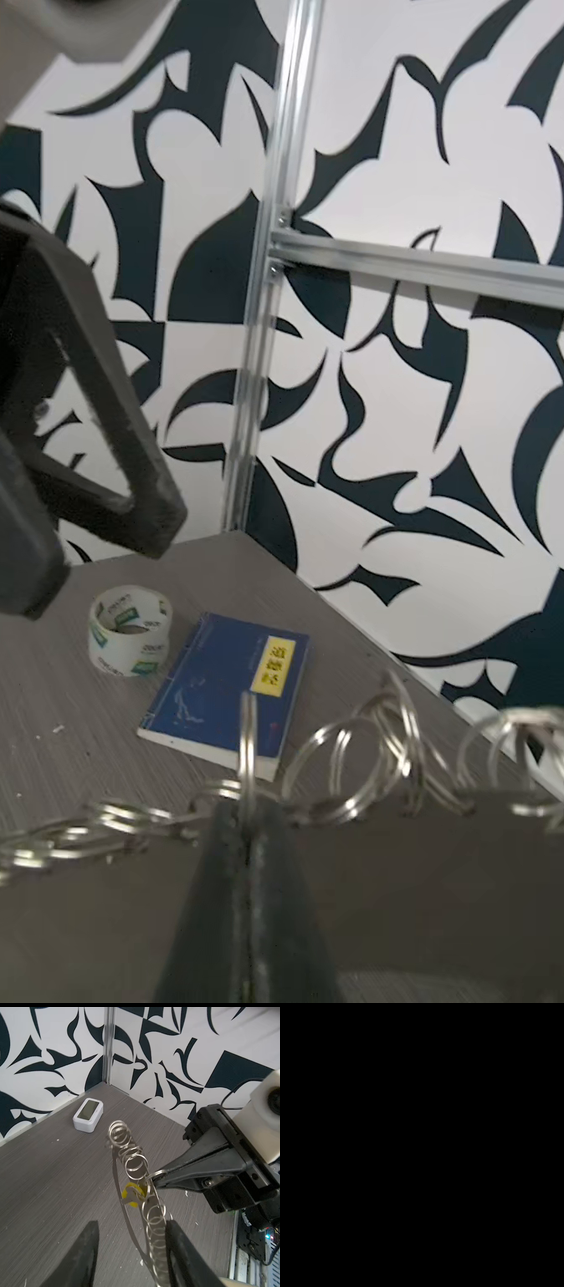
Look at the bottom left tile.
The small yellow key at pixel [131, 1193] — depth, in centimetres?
Looking through the camera, the small yellow key at pixel [131, 1193] is about 14cm away.
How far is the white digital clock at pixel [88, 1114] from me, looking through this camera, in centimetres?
The camera sees the white digital clock at pixel [88, 1114] at a depth of 56cm.
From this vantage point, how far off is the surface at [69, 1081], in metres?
The surface at [69, 1081] has a depth from the camera of 0.64m.
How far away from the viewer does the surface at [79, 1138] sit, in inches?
The surface at [79, 1138] has a depth from the camera of 22in.
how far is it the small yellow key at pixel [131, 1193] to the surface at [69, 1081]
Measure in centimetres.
A string stretched from the small yellow key at pixel [131, 1193] to the surface at [69, 1081] would measure 65cm.
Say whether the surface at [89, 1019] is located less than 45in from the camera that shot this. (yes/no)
yes
